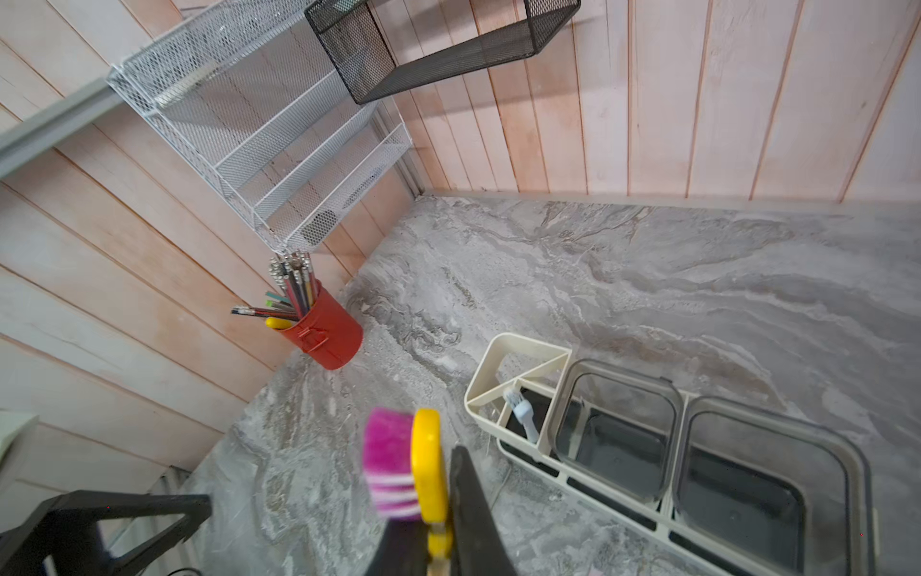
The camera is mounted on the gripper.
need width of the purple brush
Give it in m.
0.011
